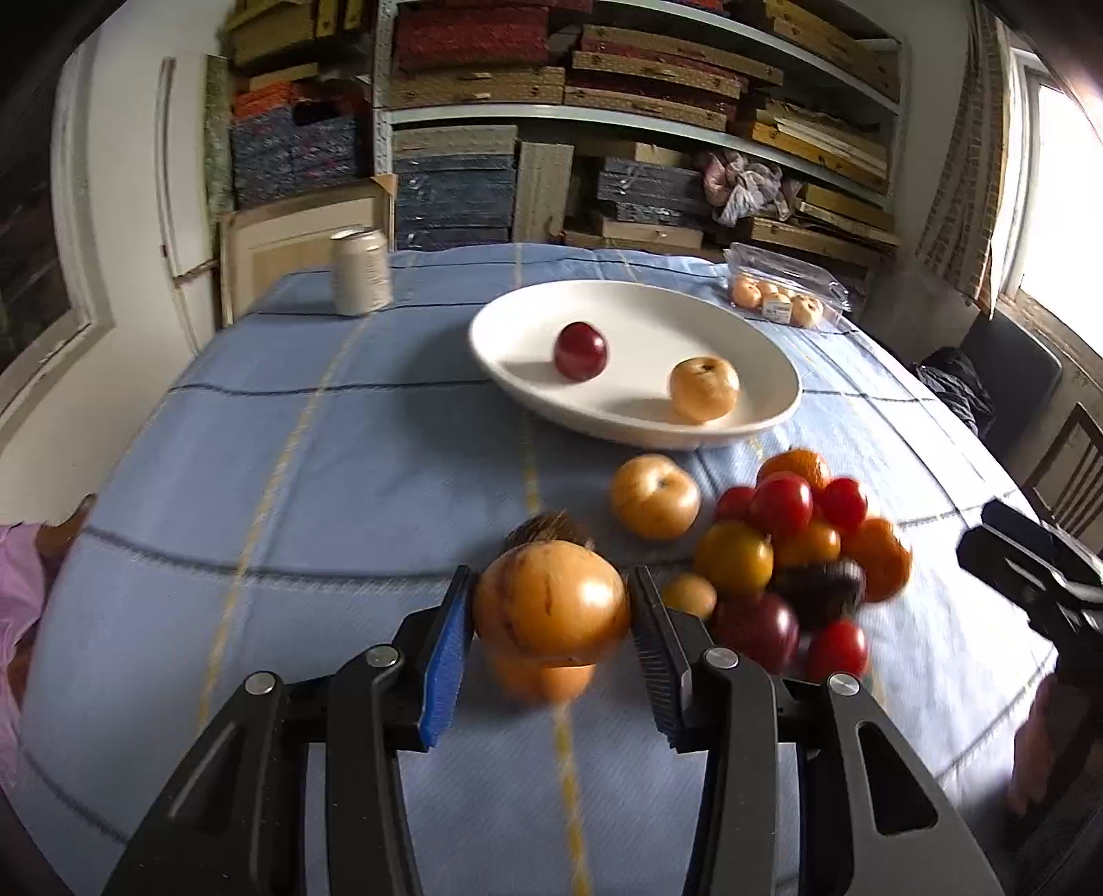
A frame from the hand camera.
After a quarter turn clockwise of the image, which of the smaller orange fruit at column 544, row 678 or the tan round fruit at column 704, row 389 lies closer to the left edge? the smaller orange fruit
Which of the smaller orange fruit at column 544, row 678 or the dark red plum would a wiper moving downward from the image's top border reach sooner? the dark red plum
